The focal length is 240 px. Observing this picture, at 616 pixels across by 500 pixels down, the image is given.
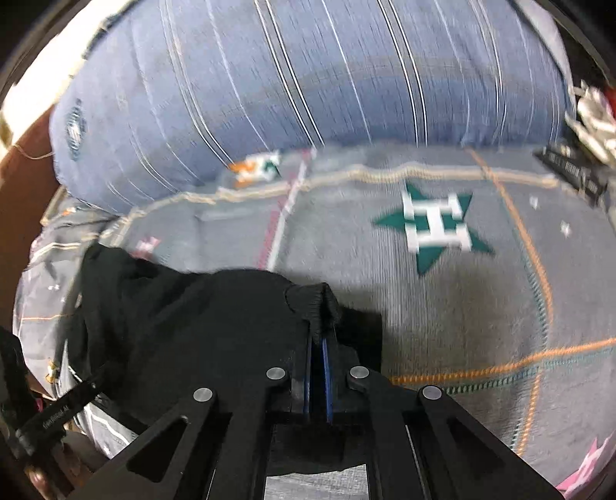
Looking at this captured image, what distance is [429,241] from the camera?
0.172 metres

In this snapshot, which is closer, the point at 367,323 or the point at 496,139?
the point at 367,323

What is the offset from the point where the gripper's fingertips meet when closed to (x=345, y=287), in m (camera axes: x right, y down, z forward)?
(0.023, -0.020, 0.044)

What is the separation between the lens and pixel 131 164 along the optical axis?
13.47 inches

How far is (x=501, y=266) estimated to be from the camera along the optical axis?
142 mm

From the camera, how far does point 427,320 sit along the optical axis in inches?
5.68

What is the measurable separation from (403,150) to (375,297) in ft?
0.675

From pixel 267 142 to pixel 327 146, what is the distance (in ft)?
0.297

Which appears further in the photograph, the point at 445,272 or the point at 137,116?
the point at 137,116

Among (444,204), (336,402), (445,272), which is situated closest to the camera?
(336,402)

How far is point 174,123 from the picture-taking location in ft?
0.954

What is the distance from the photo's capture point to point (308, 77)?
0.771 feet

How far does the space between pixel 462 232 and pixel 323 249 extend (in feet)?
0.391

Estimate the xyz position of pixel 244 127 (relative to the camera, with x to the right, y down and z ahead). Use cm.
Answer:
(-10.2, -20.3, 29.7)

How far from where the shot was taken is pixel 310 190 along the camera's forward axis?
24.6cm

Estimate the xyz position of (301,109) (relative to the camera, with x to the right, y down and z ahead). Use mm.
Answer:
(-16, -210, 271)

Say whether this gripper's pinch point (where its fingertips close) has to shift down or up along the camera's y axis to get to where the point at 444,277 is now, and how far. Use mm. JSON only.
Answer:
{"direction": "up", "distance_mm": 28}

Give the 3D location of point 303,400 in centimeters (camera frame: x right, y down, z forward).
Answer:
(-0.3, 4.4, 6.8)

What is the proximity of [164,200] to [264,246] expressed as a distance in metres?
0.316

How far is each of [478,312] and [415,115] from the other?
10.30 inches

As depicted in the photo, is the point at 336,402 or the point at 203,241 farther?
the point at 203,241

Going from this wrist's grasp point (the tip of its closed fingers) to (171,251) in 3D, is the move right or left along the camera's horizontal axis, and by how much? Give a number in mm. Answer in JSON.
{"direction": "left", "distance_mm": 179}

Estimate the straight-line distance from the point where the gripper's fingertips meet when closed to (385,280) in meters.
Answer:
0.068

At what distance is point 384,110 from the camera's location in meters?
0.253

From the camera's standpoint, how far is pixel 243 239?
233 millimetres

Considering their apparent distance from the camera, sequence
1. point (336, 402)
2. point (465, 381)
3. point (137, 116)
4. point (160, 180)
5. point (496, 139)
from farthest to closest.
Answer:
point (160, 180)
point (137, 116)
point (496, 139)
point (465, 381)
point (336, 402)

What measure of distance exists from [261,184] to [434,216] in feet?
0.698
